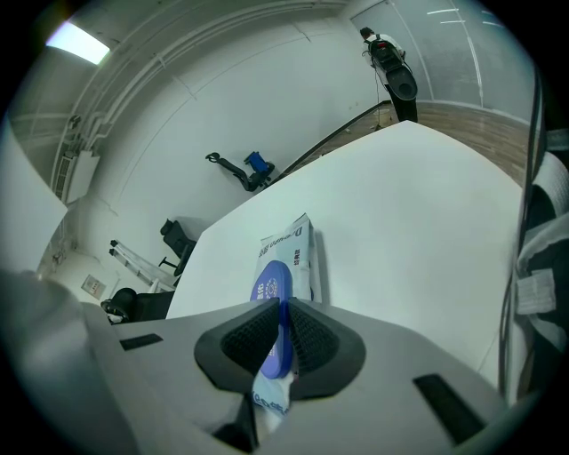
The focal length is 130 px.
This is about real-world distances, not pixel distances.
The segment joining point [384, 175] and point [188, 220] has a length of 274.6 cm.
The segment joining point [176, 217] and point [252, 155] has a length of 175.0 cm.
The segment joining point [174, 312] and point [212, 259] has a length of 24.2 cm.
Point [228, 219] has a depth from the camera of 47.8 cm.
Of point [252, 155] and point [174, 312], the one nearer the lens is point [174, 312].
